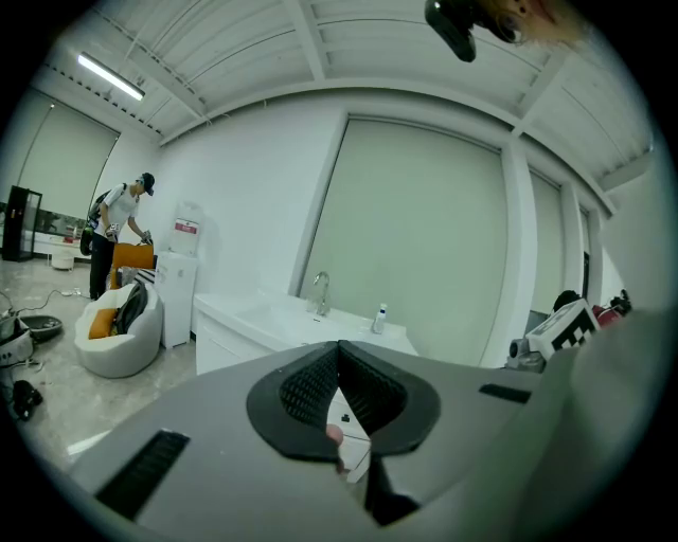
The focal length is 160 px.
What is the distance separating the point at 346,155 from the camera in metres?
1.24

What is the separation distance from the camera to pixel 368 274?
3.714 ft

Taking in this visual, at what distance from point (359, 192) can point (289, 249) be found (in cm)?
70.4

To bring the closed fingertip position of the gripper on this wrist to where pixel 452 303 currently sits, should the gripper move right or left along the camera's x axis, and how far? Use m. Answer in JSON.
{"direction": "right", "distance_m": 0.844}

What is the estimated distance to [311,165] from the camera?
3.603 ft

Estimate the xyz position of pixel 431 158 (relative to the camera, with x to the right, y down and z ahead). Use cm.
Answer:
(82.4, -97.3, 112.9)

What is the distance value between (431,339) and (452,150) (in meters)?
1.68

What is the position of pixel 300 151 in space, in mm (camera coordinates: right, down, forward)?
(-315, -962, 1131)

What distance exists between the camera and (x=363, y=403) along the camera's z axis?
7.2cm

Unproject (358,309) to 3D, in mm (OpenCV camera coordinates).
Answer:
(145, 302, 1123)

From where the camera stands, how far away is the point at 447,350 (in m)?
1.01

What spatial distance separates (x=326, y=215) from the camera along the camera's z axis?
1.22 metres

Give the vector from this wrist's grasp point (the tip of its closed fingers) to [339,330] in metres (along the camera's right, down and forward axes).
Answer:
(-0.002, 0.295, 0.736)

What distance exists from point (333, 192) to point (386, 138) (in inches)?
29.79

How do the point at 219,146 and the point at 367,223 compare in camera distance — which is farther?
the point at 219,146

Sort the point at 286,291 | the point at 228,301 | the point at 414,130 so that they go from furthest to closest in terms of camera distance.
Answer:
the point at 414,130
the point at 286,291
the point at 228,301

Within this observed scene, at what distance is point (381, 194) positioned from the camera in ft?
3.82

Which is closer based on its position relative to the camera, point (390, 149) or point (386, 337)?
point (386, 337)

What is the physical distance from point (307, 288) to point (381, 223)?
0.74 meters

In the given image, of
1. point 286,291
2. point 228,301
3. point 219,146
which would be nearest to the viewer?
point 228,301

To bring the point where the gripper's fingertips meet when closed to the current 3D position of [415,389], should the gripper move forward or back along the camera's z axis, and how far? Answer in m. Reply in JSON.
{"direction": "back", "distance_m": 0.061}

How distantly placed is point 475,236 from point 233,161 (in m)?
2.32

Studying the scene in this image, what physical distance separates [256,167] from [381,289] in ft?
4.85

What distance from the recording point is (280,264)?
3.511ft

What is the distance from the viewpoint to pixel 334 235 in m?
1.19

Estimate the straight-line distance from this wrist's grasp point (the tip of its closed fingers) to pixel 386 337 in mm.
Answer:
839

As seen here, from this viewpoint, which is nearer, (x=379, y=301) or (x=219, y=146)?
(x=379, y=301)
